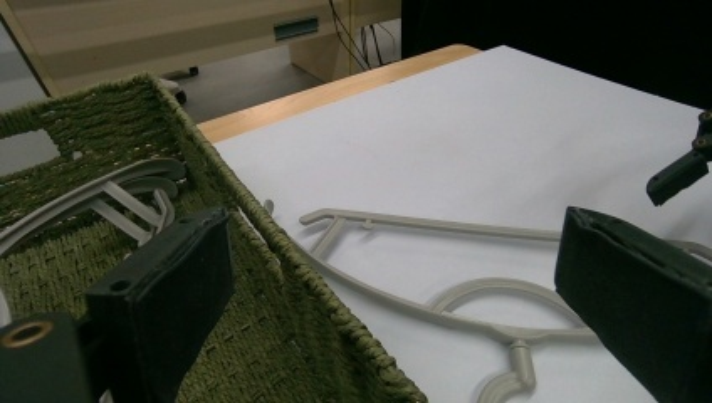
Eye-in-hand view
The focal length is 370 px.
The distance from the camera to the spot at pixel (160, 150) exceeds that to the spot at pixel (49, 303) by 72 mm.
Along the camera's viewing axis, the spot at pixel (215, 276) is 84 mm out.
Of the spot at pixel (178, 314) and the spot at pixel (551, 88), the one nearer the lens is the spot at pixel (178, 314).
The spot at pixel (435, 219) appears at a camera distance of 342 mm.
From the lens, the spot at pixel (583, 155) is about 422 mm away.
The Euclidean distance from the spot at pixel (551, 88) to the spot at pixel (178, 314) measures 621 mm.
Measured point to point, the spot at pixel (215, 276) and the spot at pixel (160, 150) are 300 mm apart.
